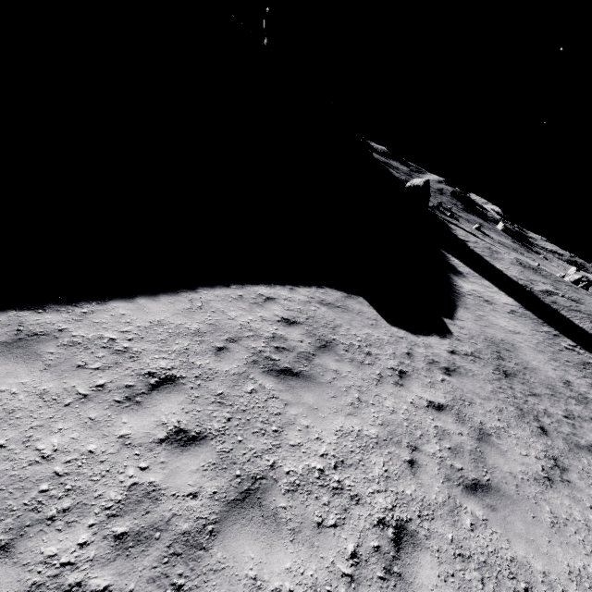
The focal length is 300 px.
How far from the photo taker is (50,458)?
3.39 metres

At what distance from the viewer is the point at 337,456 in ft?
15.9

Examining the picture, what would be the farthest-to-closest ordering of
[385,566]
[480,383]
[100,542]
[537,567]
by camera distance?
1. [480,383]
2. [537,567]
3. [385,566]
4. [100,542]

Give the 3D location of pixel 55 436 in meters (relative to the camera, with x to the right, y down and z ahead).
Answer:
(-2.92, 1.71, 3.60)

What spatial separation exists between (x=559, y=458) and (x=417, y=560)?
20.1ft

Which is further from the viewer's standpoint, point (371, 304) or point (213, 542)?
point (371, 304)

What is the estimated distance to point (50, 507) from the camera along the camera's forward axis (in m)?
3.03

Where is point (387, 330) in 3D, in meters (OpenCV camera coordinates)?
(3.03, 1.15, 9.83)

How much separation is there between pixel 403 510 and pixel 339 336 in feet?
14.3

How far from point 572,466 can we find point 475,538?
4.97 metres

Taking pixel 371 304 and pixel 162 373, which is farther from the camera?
pixel 371 304

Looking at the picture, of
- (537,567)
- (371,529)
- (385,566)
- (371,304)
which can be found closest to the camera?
(385,566)

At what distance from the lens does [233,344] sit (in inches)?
245

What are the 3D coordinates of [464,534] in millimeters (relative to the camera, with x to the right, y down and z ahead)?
(2584, 3646, 4531)

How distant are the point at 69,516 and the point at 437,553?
459cm

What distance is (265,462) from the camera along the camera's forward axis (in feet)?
14.1

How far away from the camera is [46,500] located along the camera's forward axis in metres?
3.07

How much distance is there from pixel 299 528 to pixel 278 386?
7.70 ft

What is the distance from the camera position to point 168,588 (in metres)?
2.85

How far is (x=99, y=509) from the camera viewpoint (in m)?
3.17

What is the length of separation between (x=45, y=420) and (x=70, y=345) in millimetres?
1409

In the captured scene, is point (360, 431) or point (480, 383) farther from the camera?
point (480, 383)

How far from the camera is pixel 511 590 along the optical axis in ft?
13.4
